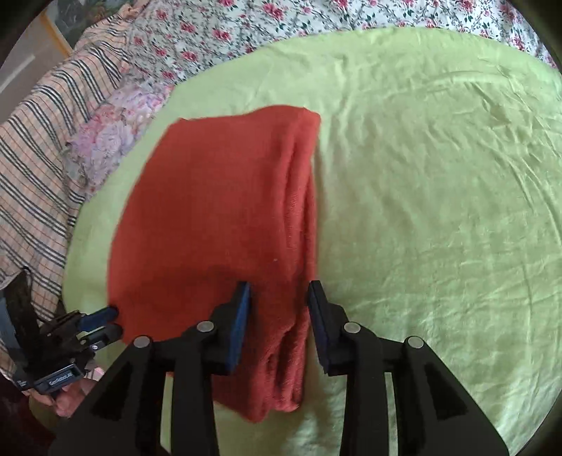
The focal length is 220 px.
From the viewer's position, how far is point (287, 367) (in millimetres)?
101

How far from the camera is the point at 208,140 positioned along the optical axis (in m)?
0.220

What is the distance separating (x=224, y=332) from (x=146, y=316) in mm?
114

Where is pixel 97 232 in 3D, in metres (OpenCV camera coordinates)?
(-0.396, 0.004, 0.347)

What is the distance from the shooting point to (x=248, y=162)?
17.8cm

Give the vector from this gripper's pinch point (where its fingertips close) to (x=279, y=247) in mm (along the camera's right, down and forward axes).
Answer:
(0, -26, 2)

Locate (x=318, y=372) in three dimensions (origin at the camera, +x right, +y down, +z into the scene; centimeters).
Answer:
(2.2, 8.0, 10.1)

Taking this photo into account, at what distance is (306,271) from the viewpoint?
13.5cm

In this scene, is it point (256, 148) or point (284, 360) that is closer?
point (284, 360)

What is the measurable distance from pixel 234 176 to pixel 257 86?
0.274 meters

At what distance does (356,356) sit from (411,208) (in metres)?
0.109

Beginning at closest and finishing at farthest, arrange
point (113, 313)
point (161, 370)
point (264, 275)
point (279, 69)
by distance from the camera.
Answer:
point (161, 370), point (264, 275), point (113, 313), point (279, 69)

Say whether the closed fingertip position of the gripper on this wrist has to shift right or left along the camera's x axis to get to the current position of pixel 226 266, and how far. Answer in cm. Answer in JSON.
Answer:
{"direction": "left", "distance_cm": 3.5}

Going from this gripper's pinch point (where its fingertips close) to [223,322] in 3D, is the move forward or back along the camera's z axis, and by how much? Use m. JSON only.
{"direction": "back", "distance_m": 0.049}

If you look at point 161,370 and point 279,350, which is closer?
point 161,370

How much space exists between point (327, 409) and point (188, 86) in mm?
711

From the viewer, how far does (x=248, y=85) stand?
0.345 m

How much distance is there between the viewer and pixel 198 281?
0.451 feet

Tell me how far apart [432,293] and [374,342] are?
5.8 cm

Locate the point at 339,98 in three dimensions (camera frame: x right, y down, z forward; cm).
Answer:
(8.5, -18.5, 25.3)

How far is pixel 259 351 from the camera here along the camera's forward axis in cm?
9.9

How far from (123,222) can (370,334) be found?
0.254 meters

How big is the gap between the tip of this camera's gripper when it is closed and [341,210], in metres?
0.076

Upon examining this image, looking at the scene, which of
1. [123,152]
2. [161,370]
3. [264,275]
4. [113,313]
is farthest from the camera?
[123,152]

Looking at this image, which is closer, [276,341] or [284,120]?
[276,341]

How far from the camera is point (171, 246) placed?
0.158 metres

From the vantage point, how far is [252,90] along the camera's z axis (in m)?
0.333
